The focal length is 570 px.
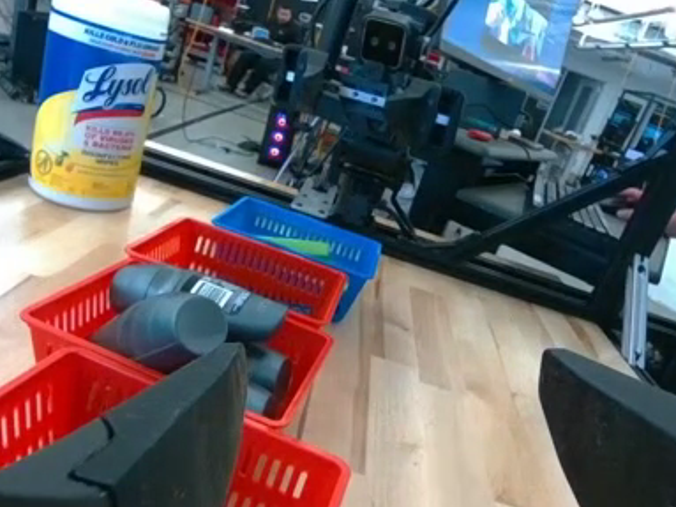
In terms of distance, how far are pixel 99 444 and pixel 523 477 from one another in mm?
412

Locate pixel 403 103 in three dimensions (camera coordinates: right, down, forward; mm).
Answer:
(63, -145, 557)

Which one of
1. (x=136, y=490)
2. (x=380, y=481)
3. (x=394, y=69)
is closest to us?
(x=136, y=490)

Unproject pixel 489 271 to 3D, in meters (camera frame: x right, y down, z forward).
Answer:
(0.208, 0.024, 0.780)

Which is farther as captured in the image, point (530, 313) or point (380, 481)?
point (530, 313)

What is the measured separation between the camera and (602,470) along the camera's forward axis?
8.5 centimetres

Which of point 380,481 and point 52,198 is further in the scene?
point 52,198

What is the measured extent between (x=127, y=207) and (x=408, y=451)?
40.9cm

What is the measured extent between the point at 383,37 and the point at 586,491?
0.52 metres

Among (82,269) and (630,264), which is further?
(630,264)

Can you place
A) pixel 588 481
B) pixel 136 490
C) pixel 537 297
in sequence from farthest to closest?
1. pixel 537 297
2. pixel 588 481
3. pixel 136 490

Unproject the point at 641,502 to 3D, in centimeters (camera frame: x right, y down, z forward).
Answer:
(4.1, 3.4, 7.6)

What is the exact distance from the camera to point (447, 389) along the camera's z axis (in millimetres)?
490

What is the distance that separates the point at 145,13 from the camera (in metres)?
0.55

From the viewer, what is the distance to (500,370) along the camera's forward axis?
552 millimetres

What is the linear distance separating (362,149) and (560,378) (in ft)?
1.78

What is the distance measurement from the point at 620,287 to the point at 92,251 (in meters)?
0.65

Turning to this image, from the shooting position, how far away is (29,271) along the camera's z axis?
1.485ft

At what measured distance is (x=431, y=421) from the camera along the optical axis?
0.44 meters

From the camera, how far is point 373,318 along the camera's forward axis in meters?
0.56

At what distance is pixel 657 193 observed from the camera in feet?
2.39

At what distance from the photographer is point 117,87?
1.832ft

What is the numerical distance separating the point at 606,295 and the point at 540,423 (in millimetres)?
356
